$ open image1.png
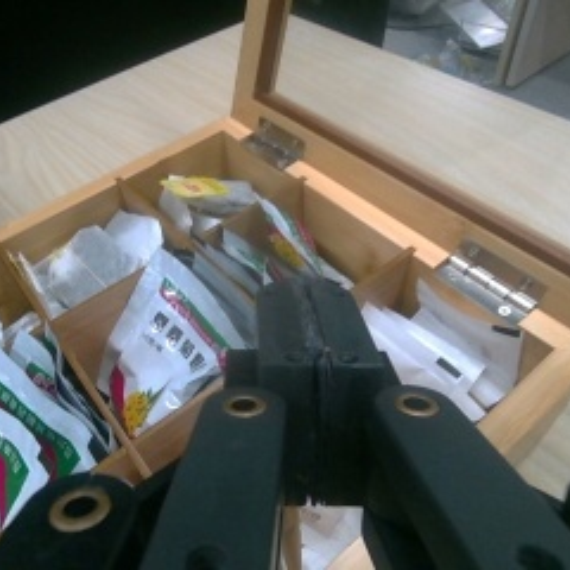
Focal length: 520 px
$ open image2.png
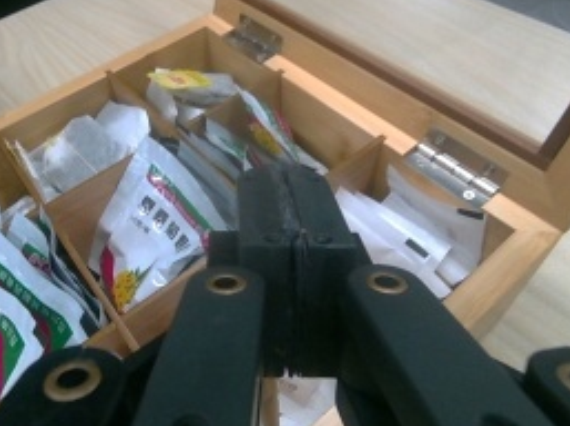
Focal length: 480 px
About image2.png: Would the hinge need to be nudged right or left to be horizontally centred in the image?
Left.
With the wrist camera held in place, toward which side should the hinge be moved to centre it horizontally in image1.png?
Left.
